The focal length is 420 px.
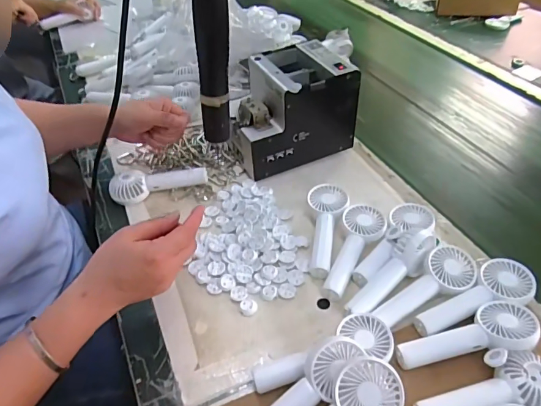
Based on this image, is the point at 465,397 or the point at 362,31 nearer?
the point at 465,397

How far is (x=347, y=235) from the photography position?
54.5 centimetres

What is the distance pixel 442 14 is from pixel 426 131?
0.607 m

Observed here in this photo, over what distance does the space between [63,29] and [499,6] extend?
1161mm

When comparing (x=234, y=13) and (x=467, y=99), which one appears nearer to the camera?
(x=234, y=13)

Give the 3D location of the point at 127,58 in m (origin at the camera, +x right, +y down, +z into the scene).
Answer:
(-0.304, -0.307, 0.900)

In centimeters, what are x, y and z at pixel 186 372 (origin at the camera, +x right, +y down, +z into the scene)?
(-8.6, 17.5, 43.7)

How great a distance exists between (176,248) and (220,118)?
17.9cm

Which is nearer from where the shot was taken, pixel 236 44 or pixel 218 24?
pixel 218 24

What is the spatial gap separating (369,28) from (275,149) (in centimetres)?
65.5

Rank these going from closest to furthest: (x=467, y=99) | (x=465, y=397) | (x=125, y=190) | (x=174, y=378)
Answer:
(x=465, y=397), (x=174, y=378), (x=125, y=190), (x=467, y=99)

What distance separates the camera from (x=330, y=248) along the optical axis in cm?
53.1

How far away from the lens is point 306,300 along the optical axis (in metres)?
0.501

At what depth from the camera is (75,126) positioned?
0.690m

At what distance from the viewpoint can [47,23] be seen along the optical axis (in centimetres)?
111.1

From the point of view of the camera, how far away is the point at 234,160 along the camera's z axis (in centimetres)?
69.3

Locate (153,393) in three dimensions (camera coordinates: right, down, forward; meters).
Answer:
(-0.117, 0.190, 0.423)

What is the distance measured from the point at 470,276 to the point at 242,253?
27.0 centimetres

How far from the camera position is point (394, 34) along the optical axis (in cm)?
108.3

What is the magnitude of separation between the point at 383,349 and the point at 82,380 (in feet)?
1.290

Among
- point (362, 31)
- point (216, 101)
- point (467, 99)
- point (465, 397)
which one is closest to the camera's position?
point (465, 397)

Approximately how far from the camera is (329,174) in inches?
26.21

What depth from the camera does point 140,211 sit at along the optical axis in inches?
24.46
